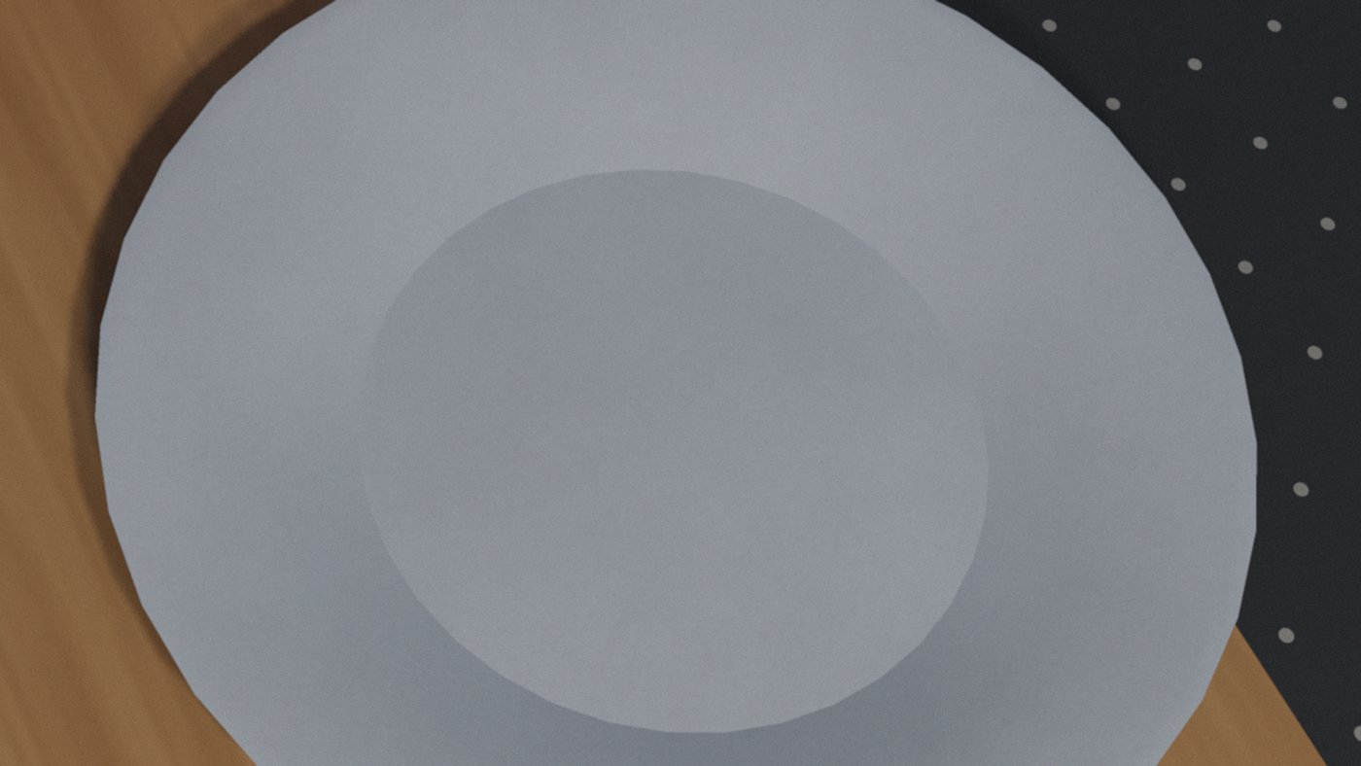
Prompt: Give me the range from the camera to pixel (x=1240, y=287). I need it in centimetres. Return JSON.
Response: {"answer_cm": 42}

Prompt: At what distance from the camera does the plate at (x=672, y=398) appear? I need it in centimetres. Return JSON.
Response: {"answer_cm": 39}

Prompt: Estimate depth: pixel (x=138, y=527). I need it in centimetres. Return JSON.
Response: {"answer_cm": 35}

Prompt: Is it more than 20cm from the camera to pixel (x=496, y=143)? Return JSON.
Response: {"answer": true}

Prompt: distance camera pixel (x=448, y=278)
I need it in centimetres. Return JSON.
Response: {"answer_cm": 39}

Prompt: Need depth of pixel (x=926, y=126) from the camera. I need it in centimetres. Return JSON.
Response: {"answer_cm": 41}

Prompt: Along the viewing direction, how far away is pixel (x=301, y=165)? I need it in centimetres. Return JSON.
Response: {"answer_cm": 39}

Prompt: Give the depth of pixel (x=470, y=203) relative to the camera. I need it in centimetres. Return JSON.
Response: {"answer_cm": 40}

